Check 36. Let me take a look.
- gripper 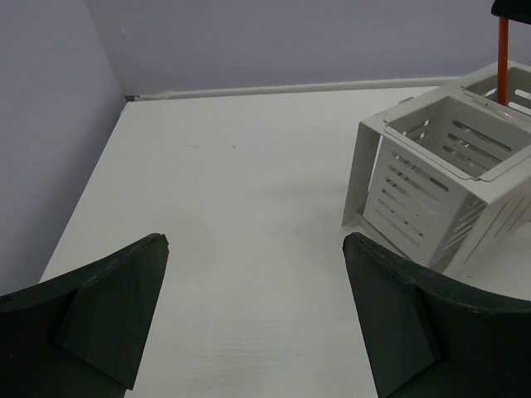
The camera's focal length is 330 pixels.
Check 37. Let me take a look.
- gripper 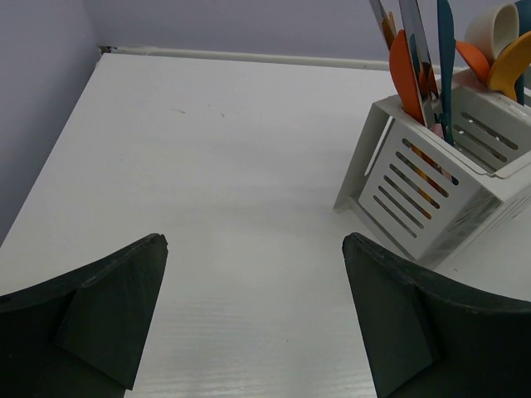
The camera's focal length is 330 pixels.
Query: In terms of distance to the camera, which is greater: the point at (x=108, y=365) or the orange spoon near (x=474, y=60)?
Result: The orange spoon near (x=474, y=60)
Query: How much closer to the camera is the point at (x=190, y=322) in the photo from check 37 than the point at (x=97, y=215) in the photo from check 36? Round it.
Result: 5 inches
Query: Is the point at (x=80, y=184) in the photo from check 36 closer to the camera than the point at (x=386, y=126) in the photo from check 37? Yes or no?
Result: No
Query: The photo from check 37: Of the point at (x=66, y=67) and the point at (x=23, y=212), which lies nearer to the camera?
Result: The point at (x=23, y=212)
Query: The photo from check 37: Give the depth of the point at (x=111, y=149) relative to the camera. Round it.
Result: 14 inches
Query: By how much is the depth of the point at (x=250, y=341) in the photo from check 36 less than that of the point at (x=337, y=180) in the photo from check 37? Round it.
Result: 4 inches
